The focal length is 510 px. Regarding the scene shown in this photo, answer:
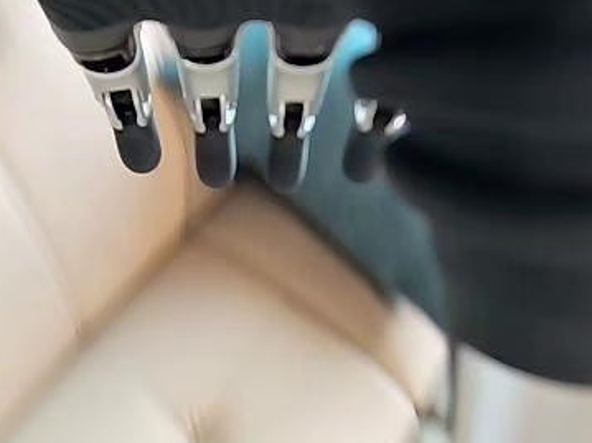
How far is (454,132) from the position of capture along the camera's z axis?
2.47 inches

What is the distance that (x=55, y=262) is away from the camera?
0.478 m

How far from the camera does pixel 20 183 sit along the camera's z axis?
412 millimetres

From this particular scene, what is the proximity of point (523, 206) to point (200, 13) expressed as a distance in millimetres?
58

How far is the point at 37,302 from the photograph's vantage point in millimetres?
476

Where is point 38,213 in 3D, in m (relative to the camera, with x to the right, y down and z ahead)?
(-0.219, -0.006, 0.438)

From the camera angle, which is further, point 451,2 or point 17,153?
point 17,153

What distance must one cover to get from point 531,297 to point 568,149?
0.066 ft

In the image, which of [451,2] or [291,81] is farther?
[291,81]

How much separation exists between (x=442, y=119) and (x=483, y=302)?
0.025 m

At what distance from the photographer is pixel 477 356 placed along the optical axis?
0.075 m

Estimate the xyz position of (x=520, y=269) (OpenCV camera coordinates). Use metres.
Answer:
(0.027, 0.006, 0.064)

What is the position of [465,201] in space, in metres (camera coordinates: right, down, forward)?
(0.020, -0.002, 0.063)

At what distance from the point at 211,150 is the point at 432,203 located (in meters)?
0.137

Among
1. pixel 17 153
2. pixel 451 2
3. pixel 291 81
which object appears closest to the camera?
pixel 451 2

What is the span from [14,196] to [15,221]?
0.076 ft

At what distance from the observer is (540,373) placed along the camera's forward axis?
0.233 feet

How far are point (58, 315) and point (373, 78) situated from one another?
51.2 centimetres

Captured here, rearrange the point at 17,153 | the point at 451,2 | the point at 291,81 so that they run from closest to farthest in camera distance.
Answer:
the point at 451,2
the point at 291,81
the point at 17,153

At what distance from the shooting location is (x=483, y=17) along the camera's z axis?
0.055m

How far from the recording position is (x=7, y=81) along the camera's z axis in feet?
1.221

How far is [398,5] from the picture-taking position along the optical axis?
61mm
